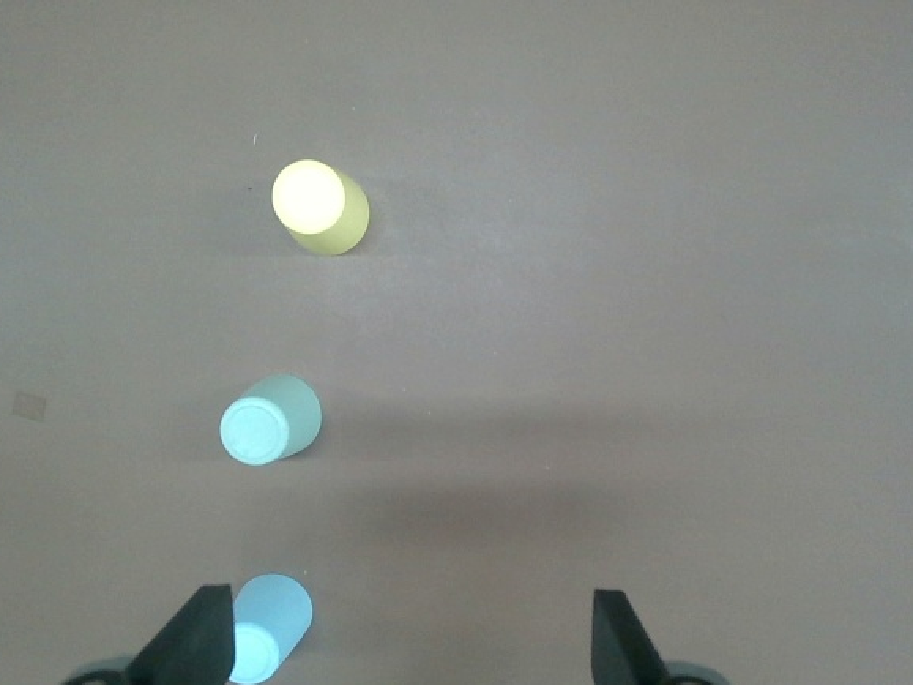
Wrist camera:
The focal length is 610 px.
How far apart sideways are the gripper tips and the light blue cup seen at [275, 419], and in what direction? Answer: Should be 13.4 centimetres to the left.
What's the camera's distance to the light blue cup seen at [275, 419]? Answer: Estimated at 48.9 centimetres.
